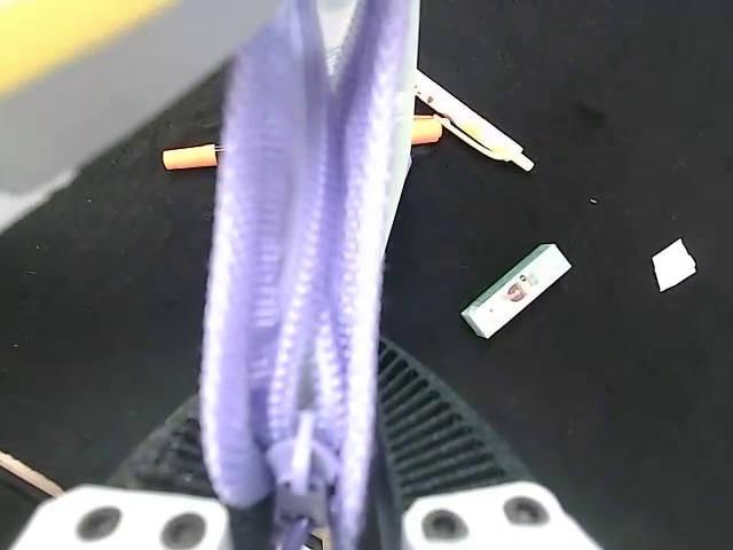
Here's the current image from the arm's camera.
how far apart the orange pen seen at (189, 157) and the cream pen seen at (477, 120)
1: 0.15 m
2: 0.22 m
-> 1: 0.15 m
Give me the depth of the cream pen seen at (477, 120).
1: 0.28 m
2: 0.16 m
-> 1: 0.28 m
